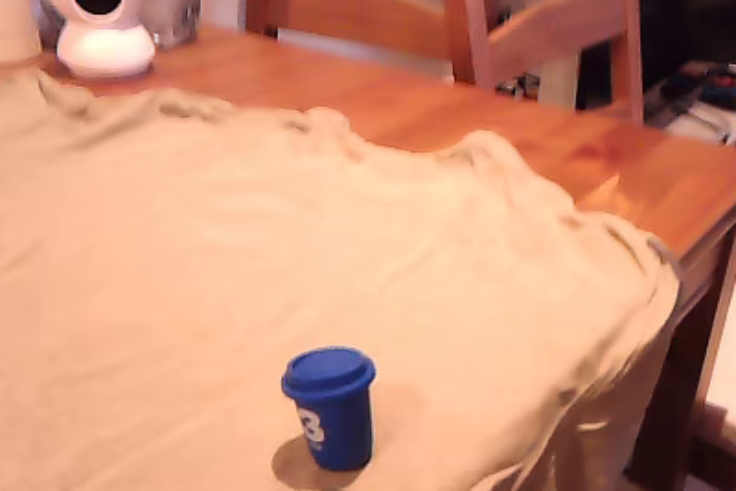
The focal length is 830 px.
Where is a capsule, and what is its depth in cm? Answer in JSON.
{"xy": [330, 407], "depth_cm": 30.7}
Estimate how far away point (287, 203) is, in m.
0.53
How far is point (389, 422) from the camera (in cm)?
35.4
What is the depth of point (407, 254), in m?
0.48
